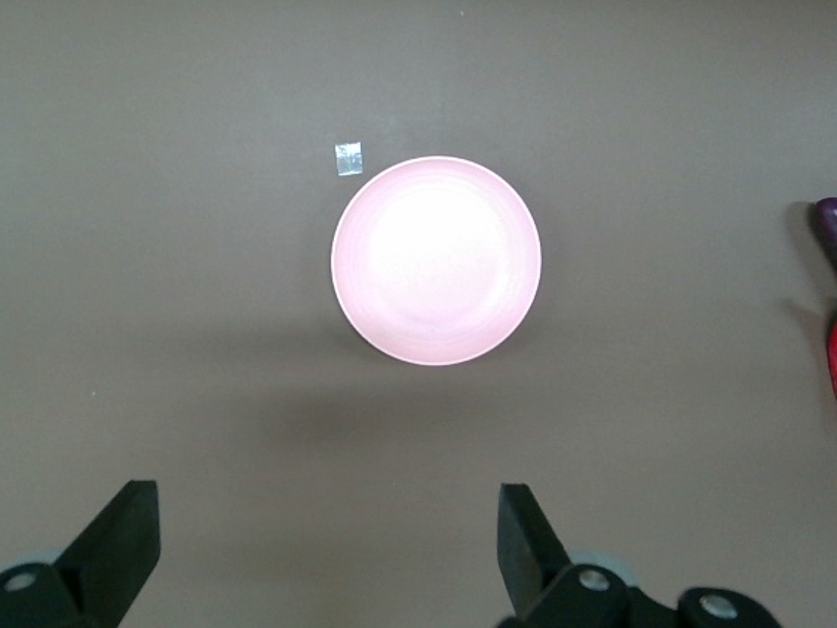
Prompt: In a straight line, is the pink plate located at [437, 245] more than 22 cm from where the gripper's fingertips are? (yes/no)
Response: yes

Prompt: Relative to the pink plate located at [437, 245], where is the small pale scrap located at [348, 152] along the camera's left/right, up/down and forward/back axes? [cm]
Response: left 8.6 cm; up 9.0 cm; forward 0.1 cm

